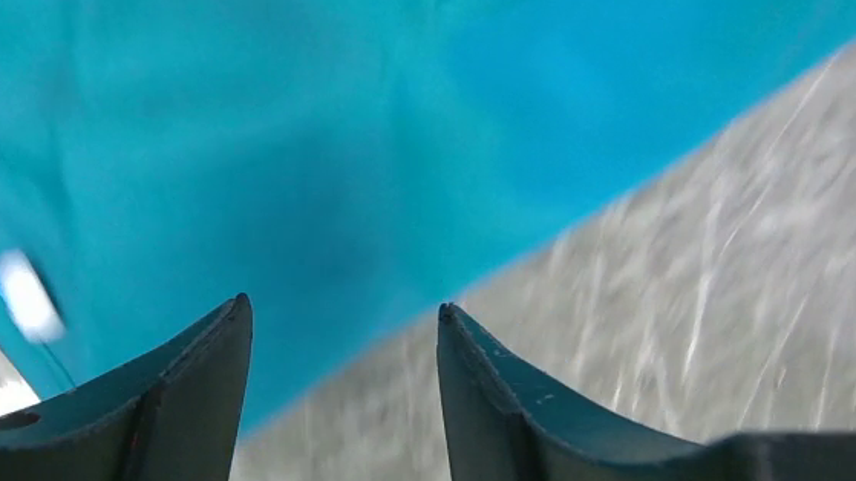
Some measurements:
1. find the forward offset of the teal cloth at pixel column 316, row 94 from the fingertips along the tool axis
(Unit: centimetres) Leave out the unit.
12.1
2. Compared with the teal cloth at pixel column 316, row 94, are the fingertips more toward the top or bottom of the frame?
bottom
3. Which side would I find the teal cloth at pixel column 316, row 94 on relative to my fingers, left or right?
left
